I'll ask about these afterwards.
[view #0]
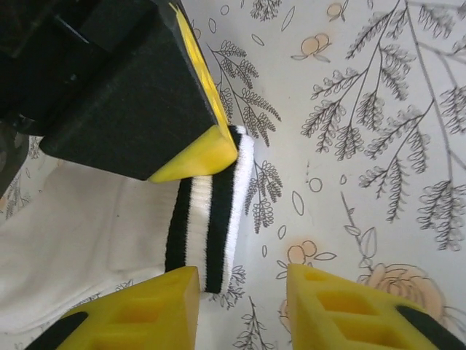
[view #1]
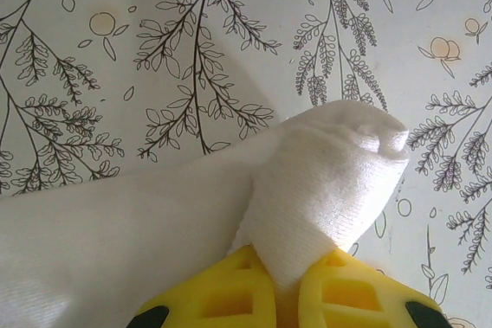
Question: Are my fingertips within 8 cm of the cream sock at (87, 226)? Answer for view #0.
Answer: No.

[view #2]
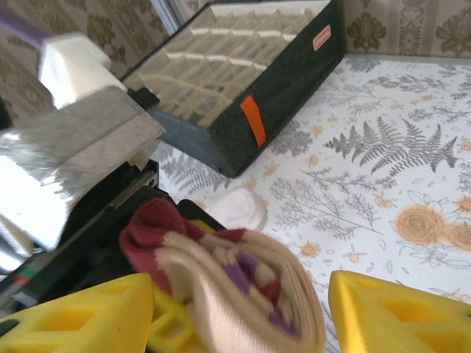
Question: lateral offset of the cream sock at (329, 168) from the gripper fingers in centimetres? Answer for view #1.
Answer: 1.0 cm right.

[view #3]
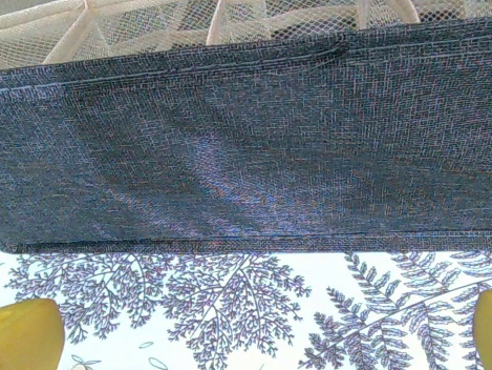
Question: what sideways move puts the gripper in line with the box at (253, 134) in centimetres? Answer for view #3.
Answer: 0.3 cm left.

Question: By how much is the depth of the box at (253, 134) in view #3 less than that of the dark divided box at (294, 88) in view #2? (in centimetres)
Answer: 32.4 cm.

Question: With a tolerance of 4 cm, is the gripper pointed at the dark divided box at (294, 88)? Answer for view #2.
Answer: No.

